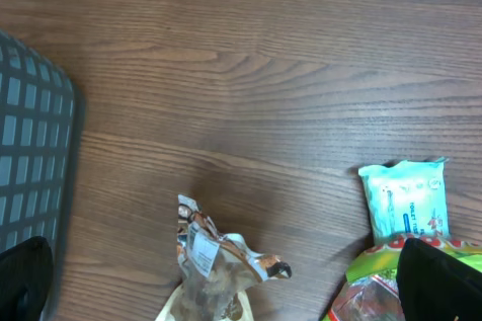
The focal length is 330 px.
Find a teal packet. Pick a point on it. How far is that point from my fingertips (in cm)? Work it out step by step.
Where the fingertips would meet: pixel (217, 257), depth ≈ 9.5 cm
Teal packet: pixel (404, 186), depth ≈ 32.4 cm
Forward = object depth − fingertip depth = 32.4 − 9.5 = 22.9 cm
Right of the fingertips ≈ 18.4 cm
Down from the fingertips ≈ 1.2 cm
Straight-line distance = √(forward² + right² + down²) = √(22.9² + 18.4² + 1.2²) = 29.4 cm
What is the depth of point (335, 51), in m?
0.38
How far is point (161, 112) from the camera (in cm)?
41.1
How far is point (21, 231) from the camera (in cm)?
31.7
